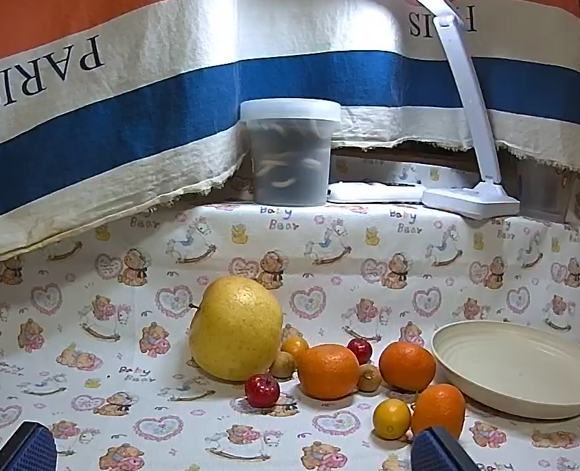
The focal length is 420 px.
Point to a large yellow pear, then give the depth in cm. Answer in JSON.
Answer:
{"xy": [235, 328], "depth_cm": 32.0}

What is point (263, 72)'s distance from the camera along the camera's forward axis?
1.510ft

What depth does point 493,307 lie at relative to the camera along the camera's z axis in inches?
17.89

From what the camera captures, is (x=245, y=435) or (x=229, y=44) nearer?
(x=245, y=435)

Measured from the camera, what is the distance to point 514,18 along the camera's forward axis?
397mm

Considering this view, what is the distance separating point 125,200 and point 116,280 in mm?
88

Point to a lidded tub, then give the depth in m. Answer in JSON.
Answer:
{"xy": [290, 152], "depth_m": 0.411}

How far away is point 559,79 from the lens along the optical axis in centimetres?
39.5

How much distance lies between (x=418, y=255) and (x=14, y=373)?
1.390ft

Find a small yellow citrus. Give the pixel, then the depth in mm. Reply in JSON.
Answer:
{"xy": [390, 418], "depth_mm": 265}

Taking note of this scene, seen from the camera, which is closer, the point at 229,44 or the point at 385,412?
the point at 385,412

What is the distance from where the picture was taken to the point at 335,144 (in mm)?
475

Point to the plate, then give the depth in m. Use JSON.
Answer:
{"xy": [524, 370], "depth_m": 0.367}

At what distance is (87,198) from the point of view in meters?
0.33

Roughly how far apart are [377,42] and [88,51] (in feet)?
0.97

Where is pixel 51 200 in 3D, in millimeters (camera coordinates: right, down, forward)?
(-204, -37, 324)

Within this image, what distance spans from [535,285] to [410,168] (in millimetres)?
220

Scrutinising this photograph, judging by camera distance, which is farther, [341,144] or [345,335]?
[341,144]

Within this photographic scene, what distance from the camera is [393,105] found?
0.46 meters

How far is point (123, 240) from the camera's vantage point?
38.1 cm

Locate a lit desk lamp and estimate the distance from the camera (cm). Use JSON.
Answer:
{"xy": [476, 116], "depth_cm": 45.7}

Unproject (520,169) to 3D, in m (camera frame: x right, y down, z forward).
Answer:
(0.314, -0.100, 0.510)
